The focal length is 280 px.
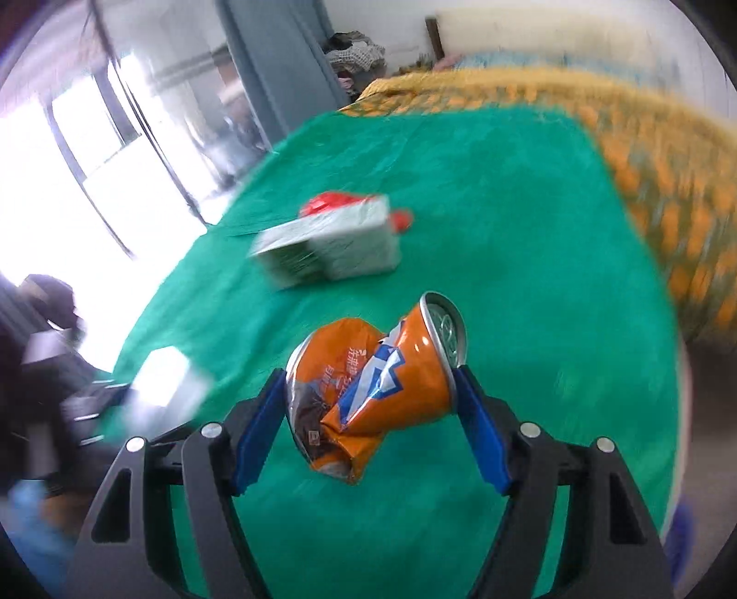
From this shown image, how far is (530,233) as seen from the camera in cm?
21.5

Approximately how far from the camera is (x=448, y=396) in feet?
0.32

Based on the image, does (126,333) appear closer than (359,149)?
Yes

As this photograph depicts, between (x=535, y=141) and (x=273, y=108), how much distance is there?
1.60 meters

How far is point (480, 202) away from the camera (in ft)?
0.87

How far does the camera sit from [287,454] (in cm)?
15.3

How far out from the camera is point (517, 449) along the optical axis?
66 mm

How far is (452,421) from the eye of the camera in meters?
0.14

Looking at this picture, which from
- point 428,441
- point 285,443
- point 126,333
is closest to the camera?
point 428,441

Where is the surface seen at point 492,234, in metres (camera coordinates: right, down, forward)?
(0.110, -0.063, 0.228)

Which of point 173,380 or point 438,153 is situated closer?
point 173,380

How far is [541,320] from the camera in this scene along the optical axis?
0.529 feet

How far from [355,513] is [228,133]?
294.4cm

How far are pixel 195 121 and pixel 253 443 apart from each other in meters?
3.19

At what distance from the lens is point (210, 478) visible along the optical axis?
0.05m

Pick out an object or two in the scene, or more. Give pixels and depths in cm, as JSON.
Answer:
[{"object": "green cloth", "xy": [530, 231], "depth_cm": 21.7}, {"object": "crushed can", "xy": [369, 387], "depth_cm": 10.0}]

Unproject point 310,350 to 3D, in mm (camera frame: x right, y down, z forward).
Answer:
(-26, 20, 125)

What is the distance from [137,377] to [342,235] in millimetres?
300
